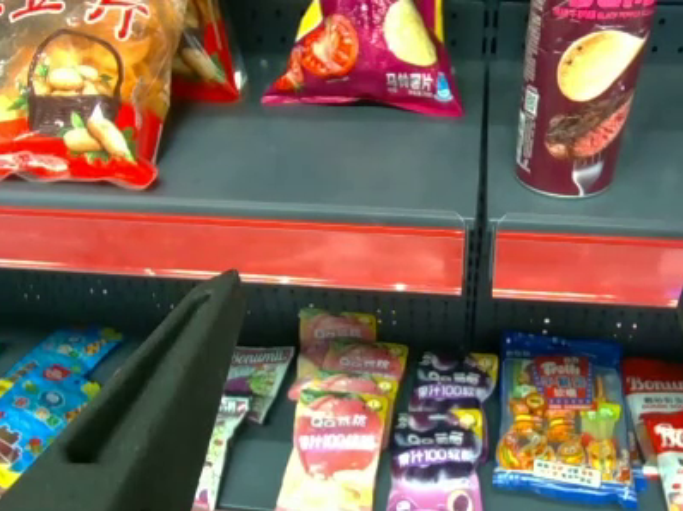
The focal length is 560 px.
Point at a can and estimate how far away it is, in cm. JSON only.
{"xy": [586, 33], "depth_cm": 29.4}
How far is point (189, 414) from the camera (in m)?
0.098
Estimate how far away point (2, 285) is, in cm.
80.8
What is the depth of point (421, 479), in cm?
64.2
